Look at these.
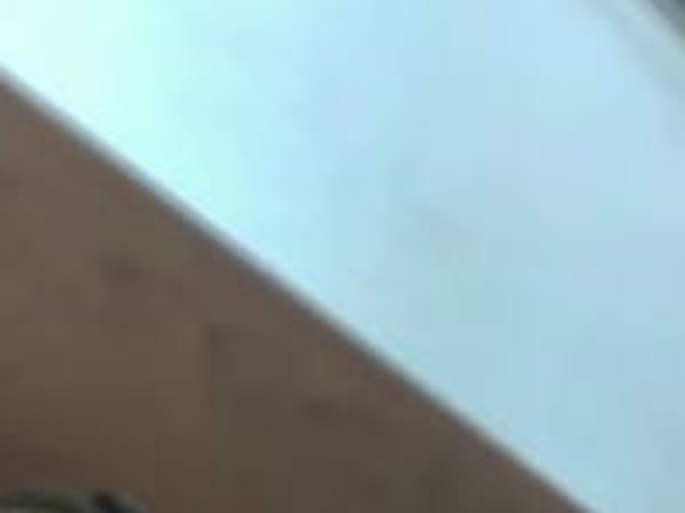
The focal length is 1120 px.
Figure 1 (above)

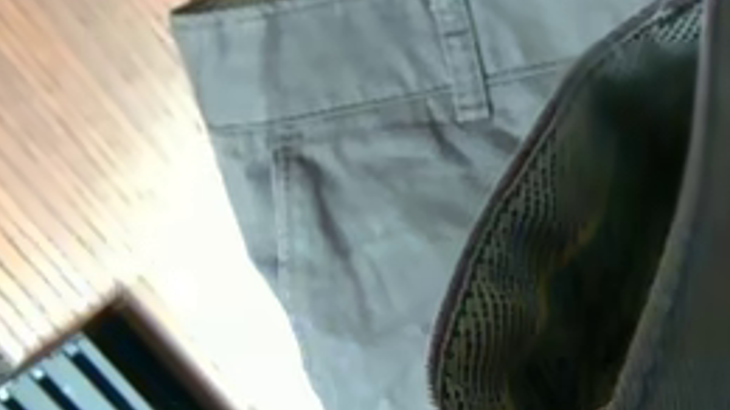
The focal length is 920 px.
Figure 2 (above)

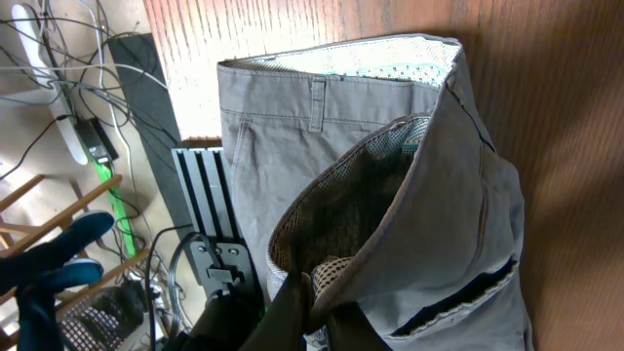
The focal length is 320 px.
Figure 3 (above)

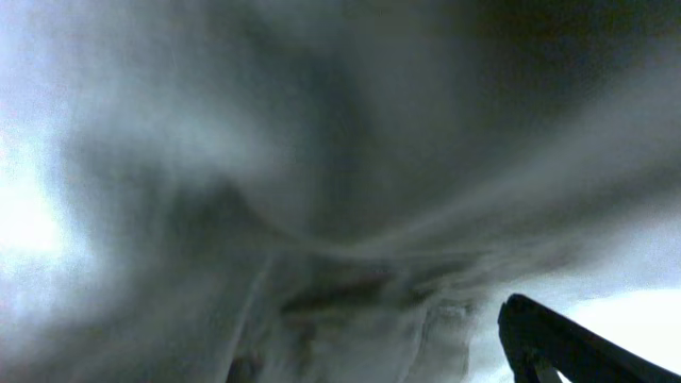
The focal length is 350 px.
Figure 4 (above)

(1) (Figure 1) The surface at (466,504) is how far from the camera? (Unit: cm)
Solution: 96 centimetres
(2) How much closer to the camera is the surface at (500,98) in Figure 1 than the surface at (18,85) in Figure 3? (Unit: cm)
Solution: 54 centimetres
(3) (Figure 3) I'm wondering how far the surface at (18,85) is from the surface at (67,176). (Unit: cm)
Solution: 47 centimetres
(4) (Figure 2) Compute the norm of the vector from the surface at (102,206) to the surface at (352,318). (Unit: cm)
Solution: 11 centimetres
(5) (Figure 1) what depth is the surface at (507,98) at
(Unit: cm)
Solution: 80 centimetres
